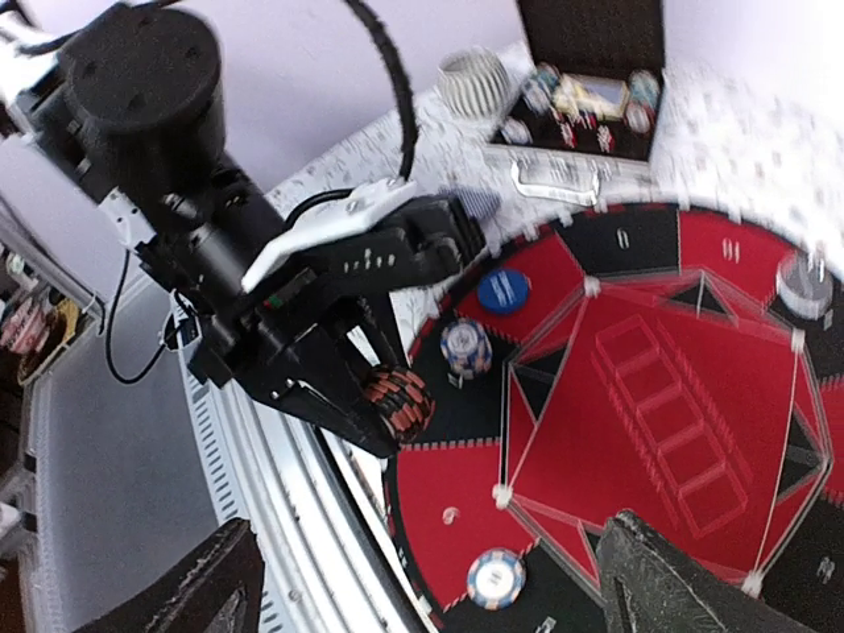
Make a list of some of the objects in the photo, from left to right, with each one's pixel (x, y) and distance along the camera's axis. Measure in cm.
blue and white spool: [466, 346], 38.0 cm
white ribbed cup: [474, 82], 54.3 cm
blue and white spool: [497, 578], 27.5 cm
blue round disc: [503, 292], 42.0 cm
blue and white spool: [513, 131], 52.9 cm
blue and white spool: [536, 95], 54.7 cm
blue and white spool: [546, 74], 55.2 cm
white metal handle: [588, 197], 45.6 cm
blue and white spool: [638, 116], 47.0 cm
blue and white spool: [642, 87], 48.0 cm
red and black mat: [648, 360], 34.0 cm

